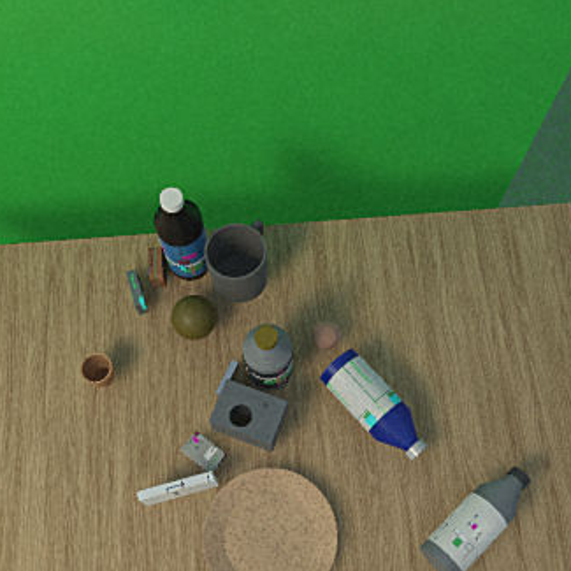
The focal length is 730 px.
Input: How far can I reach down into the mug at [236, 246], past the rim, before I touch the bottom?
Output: 89 millimeters
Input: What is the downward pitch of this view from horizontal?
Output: 66°
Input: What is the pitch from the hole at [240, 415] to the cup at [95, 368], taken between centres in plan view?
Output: 221 millimeters
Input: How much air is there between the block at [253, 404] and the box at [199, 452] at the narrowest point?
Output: 16 millimeters
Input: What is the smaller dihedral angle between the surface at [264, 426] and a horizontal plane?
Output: 1°
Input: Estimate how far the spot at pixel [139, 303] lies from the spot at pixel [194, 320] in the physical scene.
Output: 98 millimeters
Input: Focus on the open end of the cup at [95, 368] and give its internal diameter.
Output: 40 millimeters
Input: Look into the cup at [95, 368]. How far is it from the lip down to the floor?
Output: 44 millimeters
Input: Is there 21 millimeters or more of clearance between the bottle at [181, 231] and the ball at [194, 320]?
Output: yes
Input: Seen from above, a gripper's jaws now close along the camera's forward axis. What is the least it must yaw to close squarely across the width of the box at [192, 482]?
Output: 15°
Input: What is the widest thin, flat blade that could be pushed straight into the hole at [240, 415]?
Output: 32 millimeters
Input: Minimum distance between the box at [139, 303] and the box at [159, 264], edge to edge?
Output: 15 millimeters
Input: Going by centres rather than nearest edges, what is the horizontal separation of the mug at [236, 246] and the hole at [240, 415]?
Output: 234 millimeters
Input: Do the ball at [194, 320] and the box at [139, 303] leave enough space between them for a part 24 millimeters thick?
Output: yes
